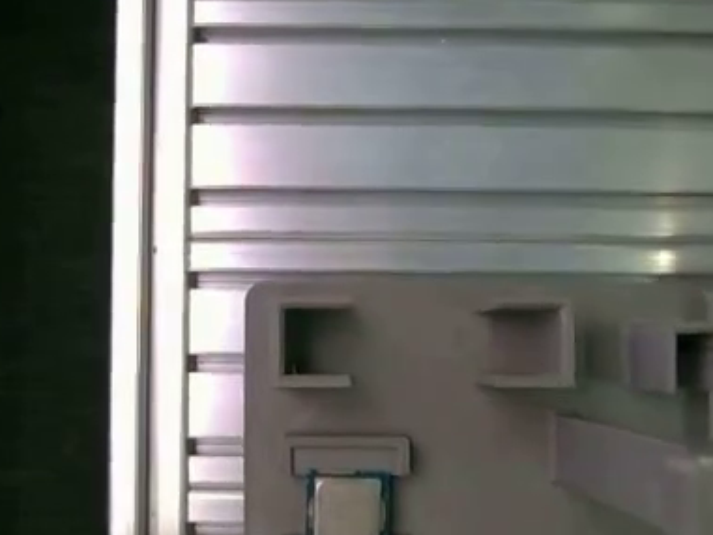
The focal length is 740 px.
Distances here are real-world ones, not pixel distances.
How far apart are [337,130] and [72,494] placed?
3.285 feet

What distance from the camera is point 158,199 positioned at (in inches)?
14.05

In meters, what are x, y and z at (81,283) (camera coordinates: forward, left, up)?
(1.187, 0.451, -0.026)

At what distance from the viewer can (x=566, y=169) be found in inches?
14.65

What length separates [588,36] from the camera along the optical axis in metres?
0.380

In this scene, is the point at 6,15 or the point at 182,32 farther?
the point at 6,15

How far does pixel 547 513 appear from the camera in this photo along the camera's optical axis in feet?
1.136

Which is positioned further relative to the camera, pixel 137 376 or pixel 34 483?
pixel 34 483

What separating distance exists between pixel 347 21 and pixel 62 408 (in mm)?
985

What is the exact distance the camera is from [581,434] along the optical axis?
315 millimetres

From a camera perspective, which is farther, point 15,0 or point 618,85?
point 15,0

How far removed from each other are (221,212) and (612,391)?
204mm

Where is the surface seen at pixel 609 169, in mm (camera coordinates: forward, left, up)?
(373, -122, 47)

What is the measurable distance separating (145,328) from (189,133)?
0.097 meters

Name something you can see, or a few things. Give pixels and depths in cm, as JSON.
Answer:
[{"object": "cpu", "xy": [343, 511], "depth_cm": 32.6}, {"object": "grey plastic block", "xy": [487, 464], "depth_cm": 34.6}]

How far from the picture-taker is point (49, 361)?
1169 mm

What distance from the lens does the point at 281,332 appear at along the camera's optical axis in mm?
309

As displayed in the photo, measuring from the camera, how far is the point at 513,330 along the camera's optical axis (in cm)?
35.4
